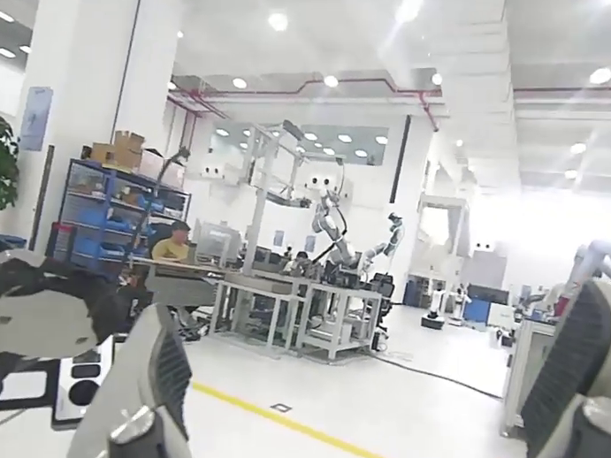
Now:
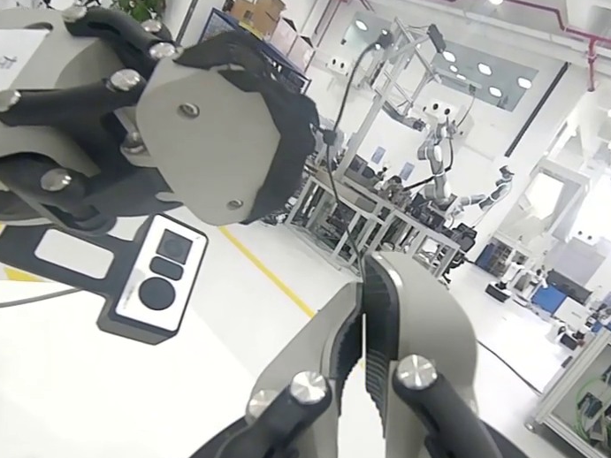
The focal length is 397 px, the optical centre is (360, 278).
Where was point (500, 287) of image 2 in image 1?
[433, 317]
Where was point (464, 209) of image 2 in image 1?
[373, 261]
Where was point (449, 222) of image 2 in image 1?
[364, 276]
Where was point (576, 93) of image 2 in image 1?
[426, 136]
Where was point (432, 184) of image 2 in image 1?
[336, 249]
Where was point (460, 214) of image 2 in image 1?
[370, 266]
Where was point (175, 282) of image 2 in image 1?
moved
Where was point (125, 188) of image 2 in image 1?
moved
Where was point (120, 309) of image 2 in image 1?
moved
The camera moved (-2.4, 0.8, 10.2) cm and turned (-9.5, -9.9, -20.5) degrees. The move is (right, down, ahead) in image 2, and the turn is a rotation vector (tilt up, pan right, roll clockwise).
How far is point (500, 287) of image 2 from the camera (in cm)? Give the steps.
Match in image 1: (433, 317)
Lens distortion: small
Corrected for the turn = (433, 317) rotated by (9.5, 9.9, 20.5) degrees = (497, 289)
Disparity in x = 497 − 500 = -3 px, too small to triangulate
Depth ≈ 654.4 cm
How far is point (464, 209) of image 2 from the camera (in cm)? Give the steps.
Match in image 1: (373, 261)
Lens distortion: small
Corrected for the turn = (373, 261) rotated by (9.5, 9.9, 20.5) degrees = (460, 213)
Disparity in x = 460 − 464 = -4 px, too small to triangulate
Depth ≈ 425.1 cm
